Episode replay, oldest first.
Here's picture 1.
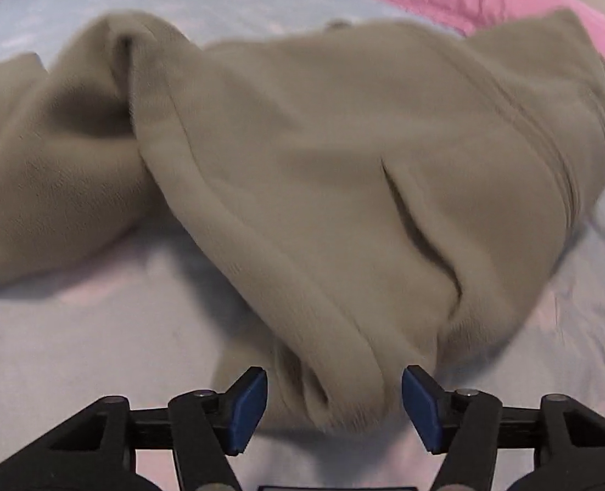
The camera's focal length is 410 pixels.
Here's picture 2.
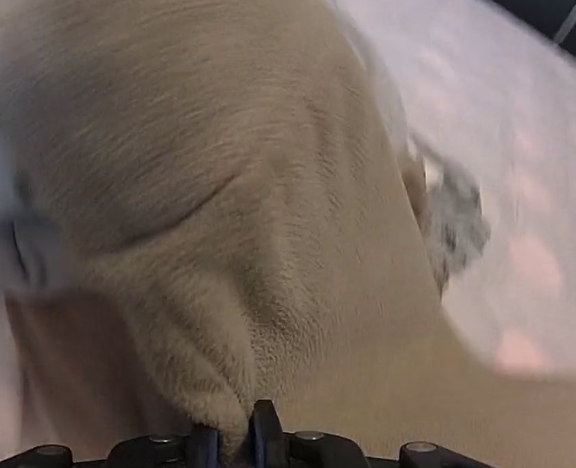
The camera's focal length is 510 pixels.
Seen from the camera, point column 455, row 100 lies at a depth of seventy-four centimetres.
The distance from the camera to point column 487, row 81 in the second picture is eighty-six centimetres.
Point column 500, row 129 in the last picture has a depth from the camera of seventy-four centimetres.
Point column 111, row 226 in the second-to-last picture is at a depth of twenty-five centimetres.
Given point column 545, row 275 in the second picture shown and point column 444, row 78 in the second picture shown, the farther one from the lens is point column 444, row 78 in the second picture shown.
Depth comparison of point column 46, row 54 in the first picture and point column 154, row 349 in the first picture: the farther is point column 46, row 54 in the first picture.
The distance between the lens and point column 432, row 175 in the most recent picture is fifty-three centimetres.
